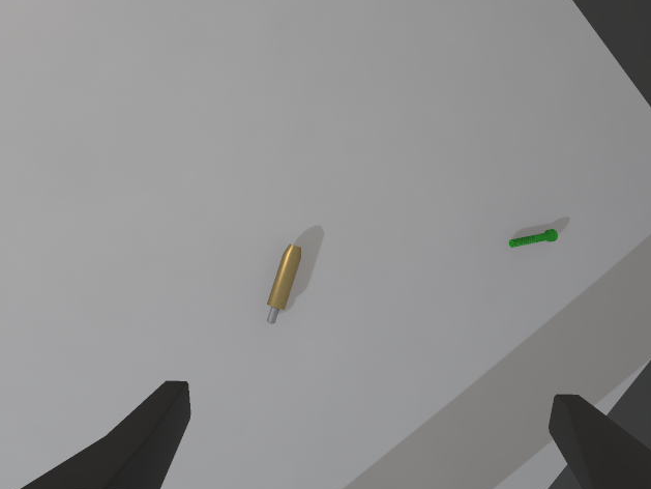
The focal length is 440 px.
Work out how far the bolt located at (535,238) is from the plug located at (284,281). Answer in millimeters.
187 millimeters
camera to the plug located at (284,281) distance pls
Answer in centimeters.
27.7 centimeters
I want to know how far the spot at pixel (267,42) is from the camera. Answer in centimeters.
28.1 centimeters
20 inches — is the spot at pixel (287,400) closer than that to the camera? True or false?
True
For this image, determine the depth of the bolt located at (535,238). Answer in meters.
0.322 meters
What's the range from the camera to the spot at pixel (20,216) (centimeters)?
25.3 centimeters
